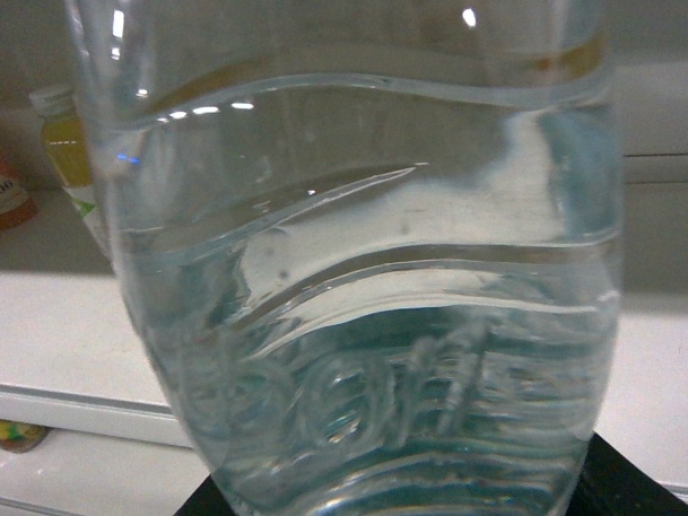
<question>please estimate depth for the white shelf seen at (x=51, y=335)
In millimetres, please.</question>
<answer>430 millimetres.</answer>
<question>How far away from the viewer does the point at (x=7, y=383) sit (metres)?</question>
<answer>Approximately 0.389 metres.</answer>
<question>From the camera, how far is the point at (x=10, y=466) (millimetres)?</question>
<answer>Looks like 663 millimetres.</answer>
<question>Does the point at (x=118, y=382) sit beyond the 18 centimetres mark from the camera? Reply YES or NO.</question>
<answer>YES</answer>
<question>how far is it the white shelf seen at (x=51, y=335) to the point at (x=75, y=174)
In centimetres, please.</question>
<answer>Estimated: 15.5 centimetres.</answer>
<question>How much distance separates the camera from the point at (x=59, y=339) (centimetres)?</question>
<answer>42.5 centimetres.</answer>
